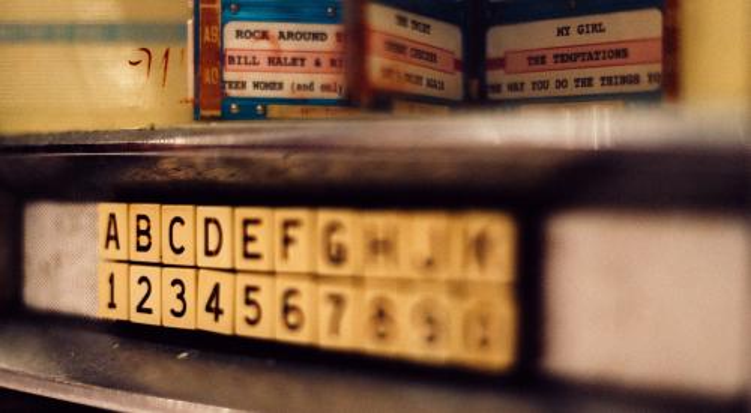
Please report the distance between the lens and the cream colored button at x=340, y=313.

32.3 cm.

From the camera's point of view, is the spot at x=398, y=150 more than 50 cm away?

No.

How far does the numbered button at x=485, y=326 lie from the point of view of this shot?

30.6 cm.

